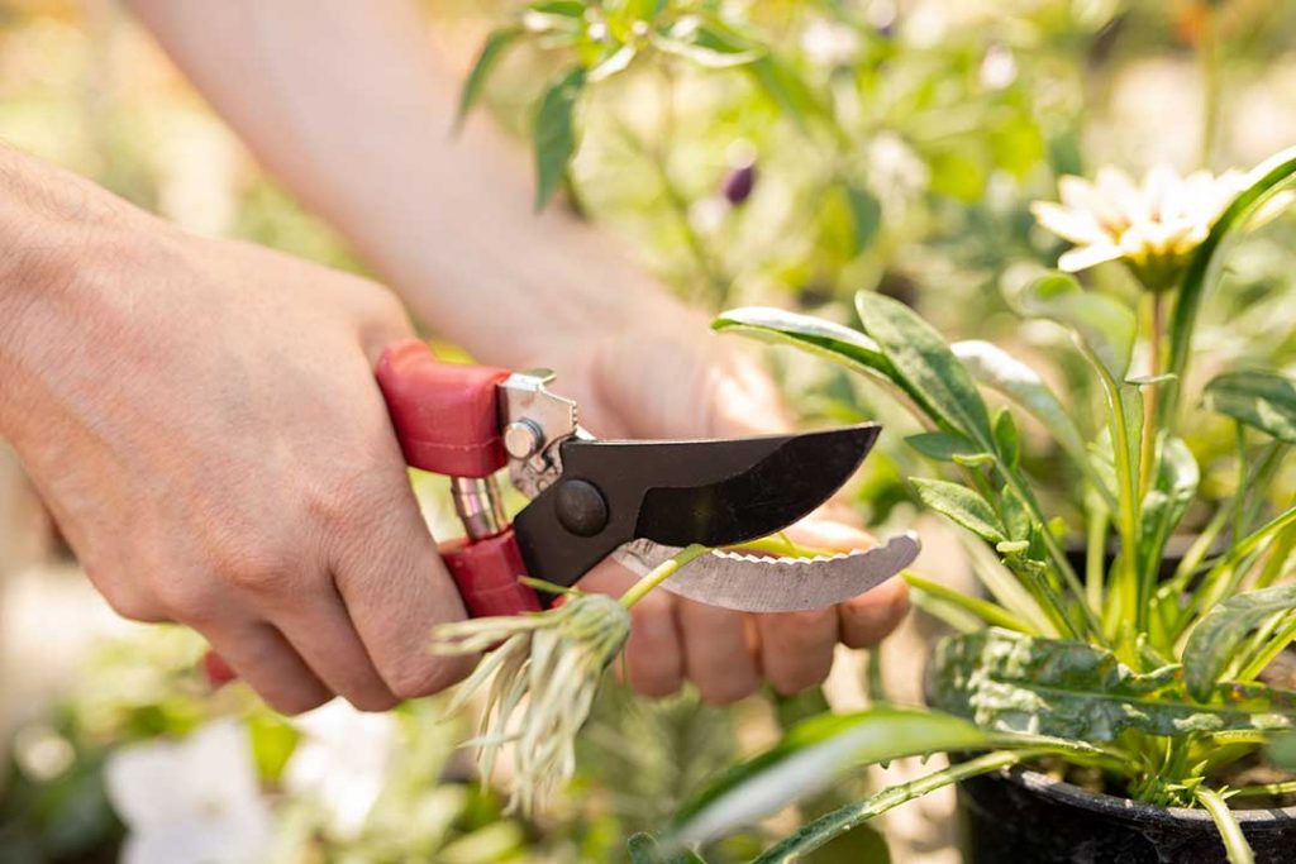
what is distance of the pruning shears to the camera
In metres, please. Round it.

~0.48m.

Estimate the camera's range to pixel (104, 238). In metres, please. Round it.

~0.50m.

in the picture how much farther away pixel (456, 180) is than the metal blade at pixel (680, 493)
In metres, please. Round it.

~0.25m.

Which is nearest the camera out of the green leaf at pixel (819, 764) and pixel (804, 662)?

The green leaf at pixel (819, 764).

How far away from the viewer does the shears' red grip at pixel (443, 411) sit in metres? Round it.

~0.50m.

What's the depth of pixel (236, 477) in this frame in metres? Round it.

~0.50m.

